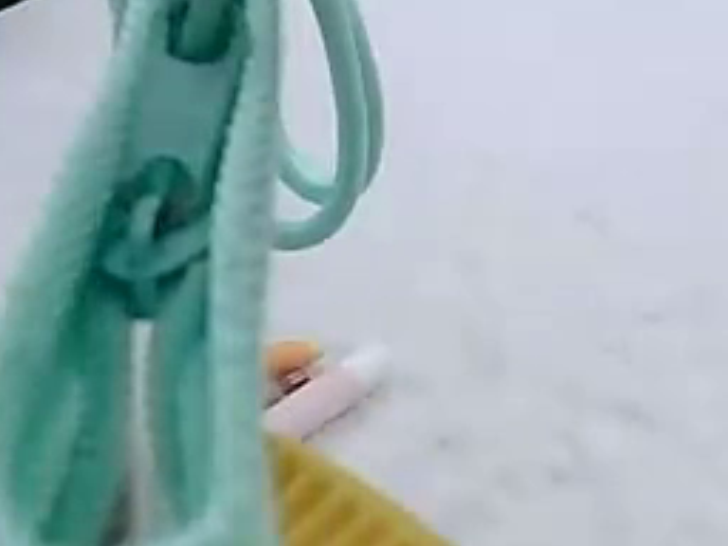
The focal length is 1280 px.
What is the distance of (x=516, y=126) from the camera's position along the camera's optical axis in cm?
45.5

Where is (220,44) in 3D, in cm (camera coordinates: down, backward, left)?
(-2.2, -12.0, 1.4)

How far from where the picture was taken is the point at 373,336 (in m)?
0.38

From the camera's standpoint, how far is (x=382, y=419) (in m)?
0.36

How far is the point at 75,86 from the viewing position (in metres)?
0.49

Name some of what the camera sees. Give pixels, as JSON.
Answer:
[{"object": "pouch", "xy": [132, 450]}]

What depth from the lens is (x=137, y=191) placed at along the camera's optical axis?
113 mm

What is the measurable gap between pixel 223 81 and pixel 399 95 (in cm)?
36.0

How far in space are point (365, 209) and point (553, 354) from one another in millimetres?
86

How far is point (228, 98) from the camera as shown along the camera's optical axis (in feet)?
0.39

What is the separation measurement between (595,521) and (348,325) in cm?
9.4

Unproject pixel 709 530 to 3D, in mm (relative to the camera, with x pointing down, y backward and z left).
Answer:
(62, -325, -83)

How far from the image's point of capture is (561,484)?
0.34 m

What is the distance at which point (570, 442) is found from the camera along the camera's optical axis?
1.140ft

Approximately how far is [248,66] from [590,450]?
0.24 metres
